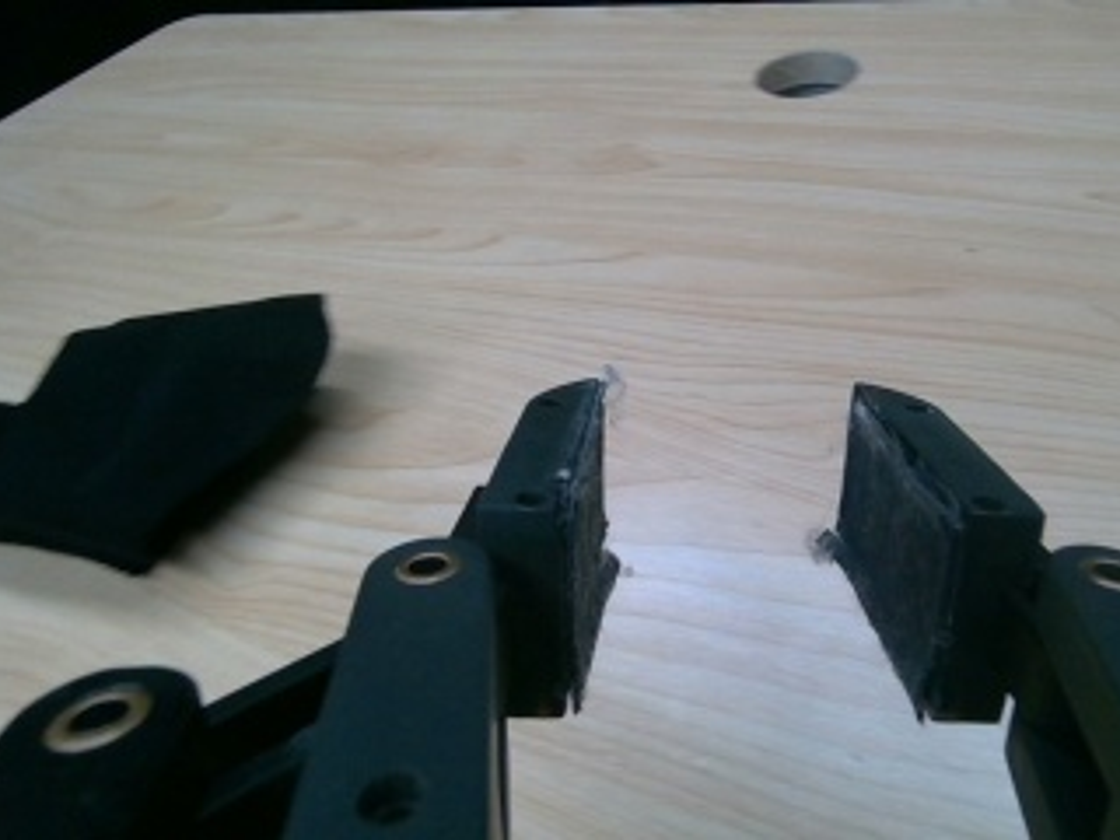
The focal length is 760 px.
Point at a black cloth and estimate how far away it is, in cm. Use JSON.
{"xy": [85, 470], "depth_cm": 22.2}
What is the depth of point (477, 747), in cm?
5.2
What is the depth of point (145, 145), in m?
0.454
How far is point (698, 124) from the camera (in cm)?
35.5
